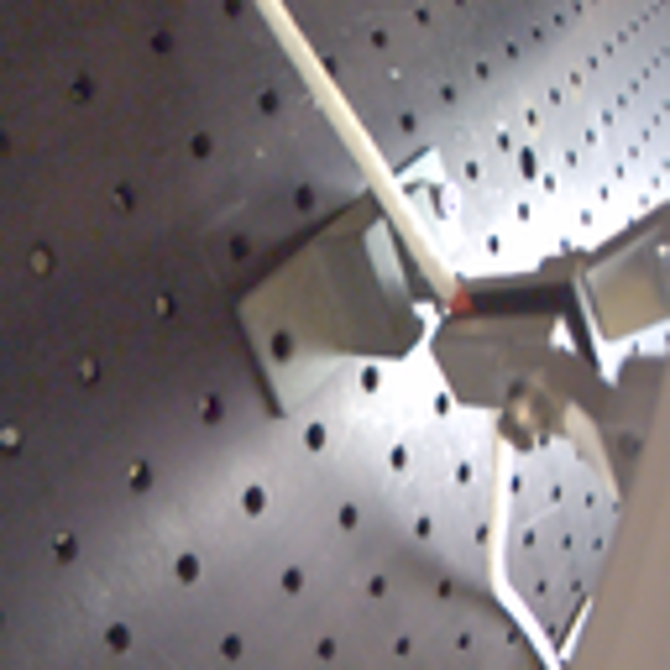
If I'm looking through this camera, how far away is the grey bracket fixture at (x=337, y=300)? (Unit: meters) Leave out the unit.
0.169

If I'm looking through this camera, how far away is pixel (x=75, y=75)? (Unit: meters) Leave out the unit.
0.127

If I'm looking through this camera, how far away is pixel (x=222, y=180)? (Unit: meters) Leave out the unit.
0.153

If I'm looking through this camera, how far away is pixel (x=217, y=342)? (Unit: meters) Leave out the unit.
0.153

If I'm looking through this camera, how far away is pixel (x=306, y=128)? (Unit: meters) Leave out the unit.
0.168

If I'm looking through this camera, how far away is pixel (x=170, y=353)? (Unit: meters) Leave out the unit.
0.145

